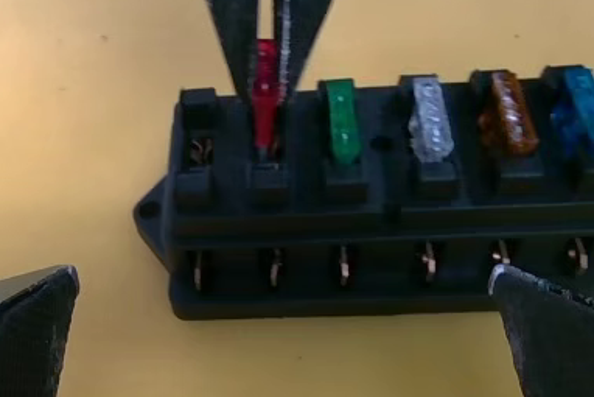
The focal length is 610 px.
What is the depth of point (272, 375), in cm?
13.9
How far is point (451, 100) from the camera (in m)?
0.137
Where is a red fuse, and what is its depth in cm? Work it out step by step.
Pixel: (266, 97)
Edges: (265, 39), (265, 150)
Apparent size = 150 - 39 = 111 px
Real size ≈ 2.2 cm
Distance from the camera = focal length * real size / apparent size = 610 * 2.2 / 111 = 12.1 cm
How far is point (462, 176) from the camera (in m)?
0.127
